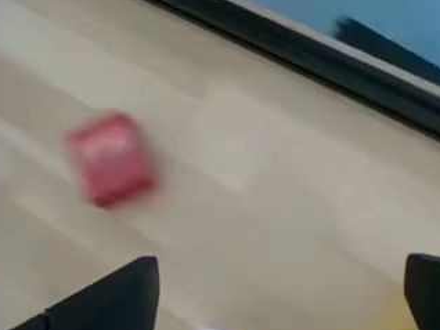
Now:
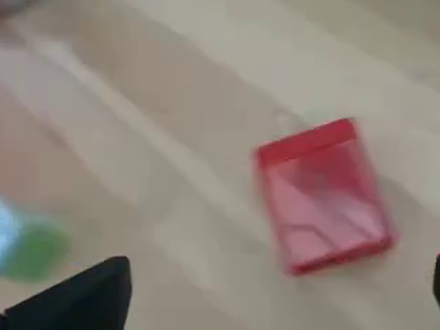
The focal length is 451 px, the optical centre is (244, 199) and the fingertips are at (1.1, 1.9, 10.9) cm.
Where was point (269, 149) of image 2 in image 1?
[72, 132]
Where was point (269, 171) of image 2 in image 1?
[73, 145]
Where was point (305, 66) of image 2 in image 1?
[100, 77]
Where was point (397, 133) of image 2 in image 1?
[159, 116]
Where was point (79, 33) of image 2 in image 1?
out of view
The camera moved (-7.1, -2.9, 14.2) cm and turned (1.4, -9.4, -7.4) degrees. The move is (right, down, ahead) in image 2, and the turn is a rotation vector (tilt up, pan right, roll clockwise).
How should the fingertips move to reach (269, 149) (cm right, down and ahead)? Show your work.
Same point in image 1: (72, 132)
Lens distortion: small
Corrected for the turn = (72, 132) rotated by (-1.4, 9.4, 7.4) degrees = (161, 130)
Shift in x = 161 - 269 = -108 px
Pixels from centre = 161 - 244 = -83 px
Depth = (focal length * move right - pixels from centre * move ahead) / shift = (451 * (-7.1) - (-83) * 14.2) / (-108) = (-3202.1 - (-1178.6)) / (-108) = -2023.5 / (-108) = 18.7 cm
Right of the camera = (x - centre x) * depth / focal length = (269 - 244) * 18.7 / 451 = 1.0 cm
Down from the camera = (y - centre y) * depth / focal length = (149 - 199) * 18.7 / 451 = -2.1 cm
From the fingertips = (right, down, depth) - fingertips = (1.0, -2.1, 18.7) - (1.1, 1.9, 10.9) = (-0.1, -4.0, 7.8) cm
Would closing now pinch that exact spot? no
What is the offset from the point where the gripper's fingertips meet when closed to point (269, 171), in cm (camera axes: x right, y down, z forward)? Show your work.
Same point in image 1: (73, 145)
Lens distortion: small
Corrected for the turn = (73, 145) rotated by (-1.4, 9.4, 7.4) degrees = (161, 142)
Shift in x = 161 - 269 = -108 px
Pixels from centre = 161 - 244 = -83 px
Depth = (focal length * move right - pixels from centre * move ahead) / shift = (451 * (-7.1) - (-83) * 14.2) / (-108) = (-3202.1 - (-1178.6)) / (-108) = -2023.5 / (-108) = 18.7 cm
Right of the camera = (x - centre x) * depth / focal length = (269 - 244) * 18.7 / 451 = 1.0 cm
Down from the camera = (y - centre y) * depth / focal length = (171 - 199) * 18.7 / 451 = -1.2 cm
From the fingertips = (right, down, depth) - fingertips = (1.0, -1.2, 18.7) - (1.1, 1.9, 10.9) = (-0.1, -3.1, 7.8) cm
Would closing now pinch that exact spot? no
